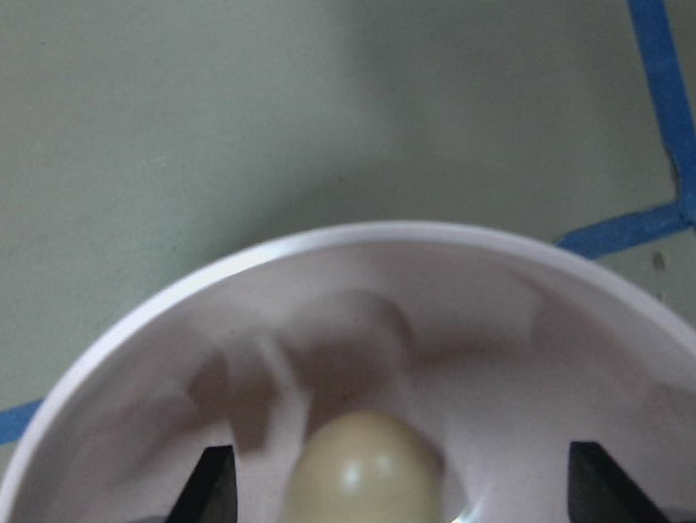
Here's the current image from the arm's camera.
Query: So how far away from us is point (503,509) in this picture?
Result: 16.4 centimeters.
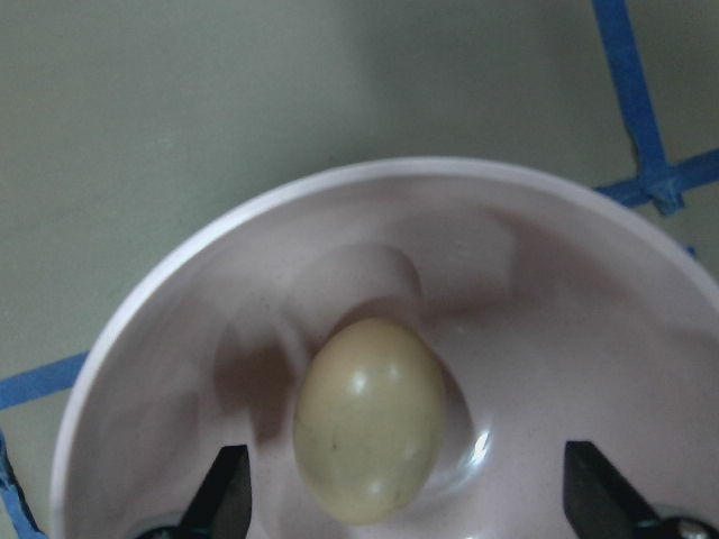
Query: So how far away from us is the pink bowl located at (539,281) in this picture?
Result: 16.2 centimeters.
